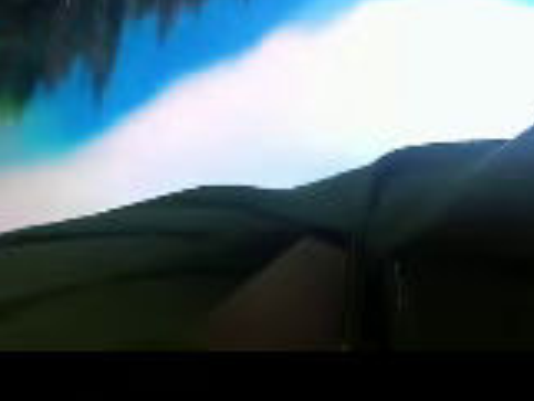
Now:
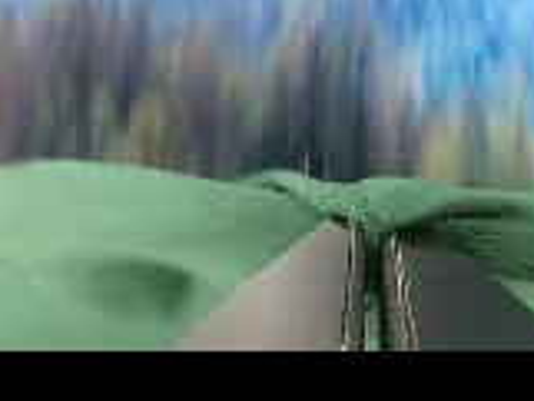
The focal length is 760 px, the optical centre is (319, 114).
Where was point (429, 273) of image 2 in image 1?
on the gripper
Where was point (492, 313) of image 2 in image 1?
on the gripper
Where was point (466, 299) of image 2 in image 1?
on the gripper
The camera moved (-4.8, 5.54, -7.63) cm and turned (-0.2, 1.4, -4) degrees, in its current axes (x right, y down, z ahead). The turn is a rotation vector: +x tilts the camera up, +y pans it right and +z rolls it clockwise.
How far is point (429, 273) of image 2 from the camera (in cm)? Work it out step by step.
Same point in image 1: it moves with the camera, so can't triangulate
Depth ≈ 12.4 cm
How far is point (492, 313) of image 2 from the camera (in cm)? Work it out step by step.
Same point in image 1: it moves with the camera, so can't triangulate
Depth ≈ 10.9 cm
